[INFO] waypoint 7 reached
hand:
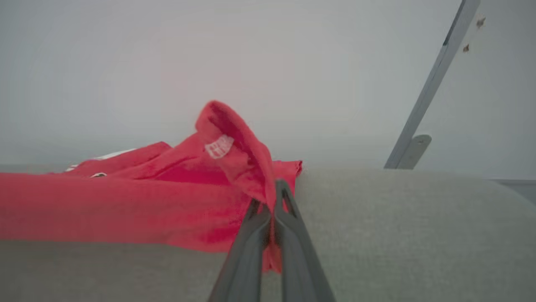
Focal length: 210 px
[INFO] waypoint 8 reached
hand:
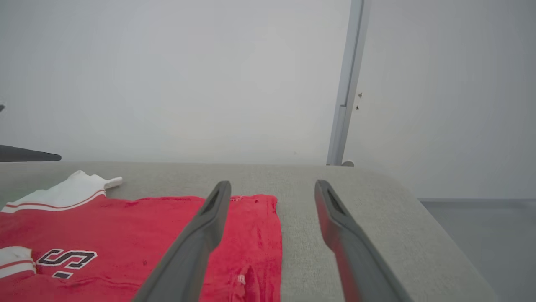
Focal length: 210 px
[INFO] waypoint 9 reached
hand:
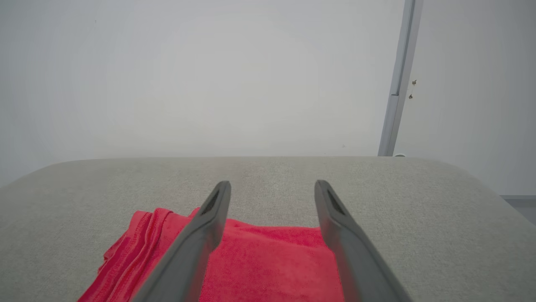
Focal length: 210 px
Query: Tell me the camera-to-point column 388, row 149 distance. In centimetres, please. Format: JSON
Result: {"result_cm": 61.8}
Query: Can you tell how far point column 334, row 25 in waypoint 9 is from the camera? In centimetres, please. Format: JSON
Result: {"result_cm": 49.0}
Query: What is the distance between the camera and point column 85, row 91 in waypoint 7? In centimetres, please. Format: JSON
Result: {"result_cm": 36.2}
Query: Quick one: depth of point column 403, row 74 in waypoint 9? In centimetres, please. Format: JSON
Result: {"result_cm": 52.5}
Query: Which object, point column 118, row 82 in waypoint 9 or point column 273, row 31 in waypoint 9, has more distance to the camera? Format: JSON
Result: {"result": "point column 118, row 82 in waypoint 9"}
